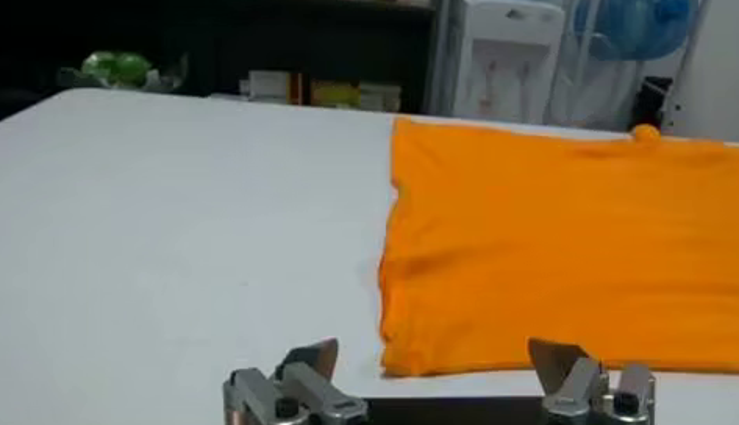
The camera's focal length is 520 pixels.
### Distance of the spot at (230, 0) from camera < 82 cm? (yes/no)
No

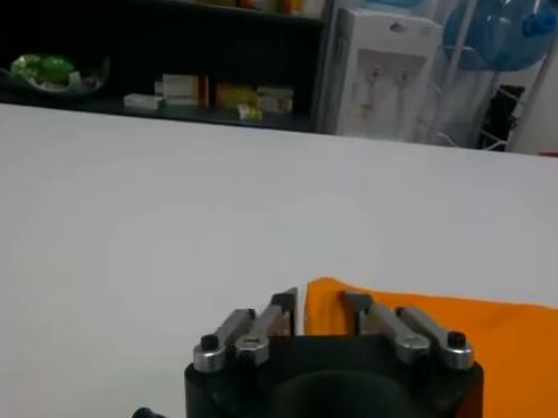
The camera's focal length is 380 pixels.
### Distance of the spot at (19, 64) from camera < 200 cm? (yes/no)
Yes

